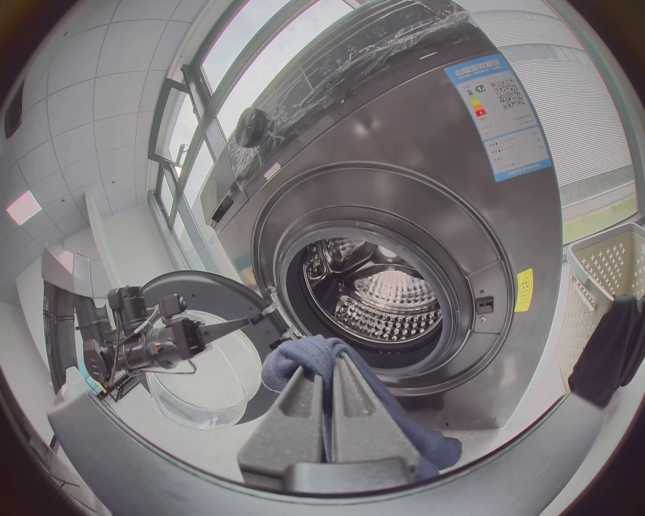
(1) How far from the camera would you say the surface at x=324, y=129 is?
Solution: Approximately 6.4 inches.
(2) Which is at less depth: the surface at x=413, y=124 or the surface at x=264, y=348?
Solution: That's the surface at x=413, y=124.
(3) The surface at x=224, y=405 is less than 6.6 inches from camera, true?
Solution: No
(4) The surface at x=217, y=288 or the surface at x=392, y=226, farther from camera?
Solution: The surface at x=217, y=288 is further away.
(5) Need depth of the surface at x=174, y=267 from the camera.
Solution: Roughly 115.8 inches.
